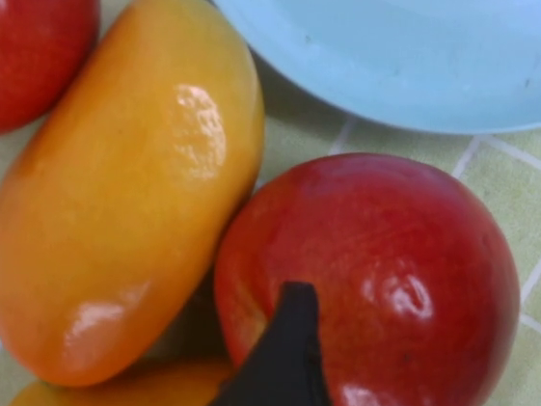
**Question:** Camera-wise, the red fruit at pixel (382, 256) or the mango at pixel (132, 178), which is closer?
**Answer:** the red fruit

**Question:** Tell me the distance between the camera and point (403, 77).
**Answer:** about 18.3 cm

**Question:** Which is at less depth: point (424, 374) or point (394, 40)?
**Answer:** point (424, 374)

**Question:** distance from camera to point (455, 184)?
**Answer:** about 15.1 cm

**Question:** Can you tell how far point (358, 179) is from the camera?
**Answer:** about 14.3 cm

**Question:** From the camera, how far is point (218, 108)?
**Answer:** about 15.7 cm

